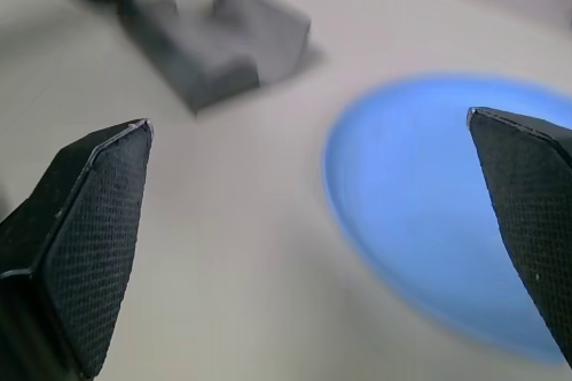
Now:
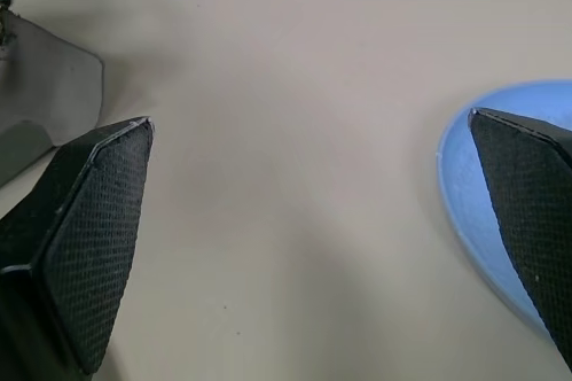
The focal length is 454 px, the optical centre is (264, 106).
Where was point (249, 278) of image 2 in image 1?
[163, 256]
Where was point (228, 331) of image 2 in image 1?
[141, 301]
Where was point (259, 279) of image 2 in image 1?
[172, 256]
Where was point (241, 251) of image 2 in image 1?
[157, 234]
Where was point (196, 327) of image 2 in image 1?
hidden
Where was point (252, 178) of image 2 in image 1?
[173, 169]
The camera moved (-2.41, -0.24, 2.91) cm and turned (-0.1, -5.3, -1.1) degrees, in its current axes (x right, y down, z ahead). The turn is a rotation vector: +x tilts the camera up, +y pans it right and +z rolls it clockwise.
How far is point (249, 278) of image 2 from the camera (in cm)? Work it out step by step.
In image 1: (163, 256)
Lens distortion: small
Without the rotation = (163, 256) rotated by (0.1, 5.3, 1.1) degrees = (204, 251)
Disparity in x = 204 − 249 = -45 px
Pixels from centre = 204 − 264 = -60 px
Depth = (focal length × move right − pixels from centre × move ahead) / disparity = (454 × (-2.41) − (-60) × 2.91) / (-45) = (-1094.14 − (-174.6)) / (-45) = -919.54 / (-45) = 20.4 cm
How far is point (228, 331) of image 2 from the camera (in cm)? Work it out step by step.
In image 1: (141, 301)
Lens distortion: small
Without the rotation = (141, 301) rotated by (0.1, 5.3, 1.1) degrees = (182, 294)
Disparity in x = 182 − 228 = -46 px
Pixels from centre = 182 − 264 = -82 px
Depth = (focal length × move right − pixels from centre × move ahead) / disparity = (454 × (-2.41) − (-82) × 2.91) / (-46) = (-1094.14 − (-238.62)) / (-46) = -855.52 / (-46) = 18.6 cm
